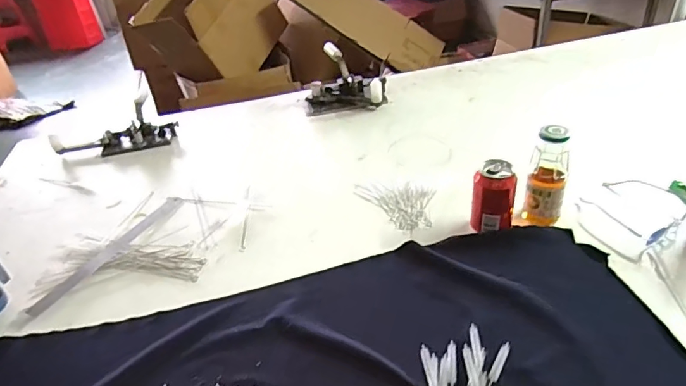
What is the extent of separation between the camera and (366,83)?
3.894 ft

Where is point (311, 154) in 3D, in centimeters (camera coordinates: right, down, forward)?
(-7.0, -8.3, 103.1)

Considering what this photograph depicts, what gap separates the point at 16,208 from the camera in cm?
94.7

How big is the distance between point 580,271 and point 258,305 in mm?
462

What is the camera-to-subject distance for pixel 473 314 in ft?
2.012

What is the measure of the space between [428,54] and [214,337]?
5.720ft

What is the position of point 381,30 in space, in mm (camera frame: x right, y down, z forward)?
(164, -696, 2028)

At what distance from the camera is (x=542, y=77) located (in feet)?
3.864

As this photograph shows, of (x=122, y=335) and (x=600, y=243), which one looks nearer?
(x=122, y=335)

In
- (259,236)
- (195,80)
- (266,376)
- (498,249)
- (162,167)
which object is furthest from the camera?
(195,80)

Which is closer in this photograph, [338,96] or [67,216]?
[67,216]

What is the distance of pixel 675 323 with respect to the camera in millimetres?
588

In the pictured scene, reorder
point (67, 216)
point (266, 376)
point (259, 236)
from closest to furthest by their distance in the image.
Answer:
point (266, 376) < point (259, 236) < point (67, 216)

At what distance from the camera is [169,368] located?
0.590 metres

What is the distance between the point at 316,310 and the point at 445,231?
0.830ft

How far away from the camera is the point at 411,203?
835 millimetres

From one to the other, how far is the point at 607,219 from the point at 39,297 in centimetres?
87.4

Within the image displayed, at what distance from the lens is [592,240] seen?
0.714 metres

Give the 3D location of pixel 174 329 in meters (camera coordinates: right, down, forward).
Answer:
(-0.228, 0.186, 0.641)

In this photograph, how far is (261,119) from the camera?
115.8cm

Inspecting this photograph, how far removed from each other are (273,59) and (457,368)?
5.314 ft

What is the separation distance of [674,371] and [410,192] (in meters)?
0.454

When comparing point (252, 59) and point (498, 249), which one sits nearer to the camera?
point (498, 249)
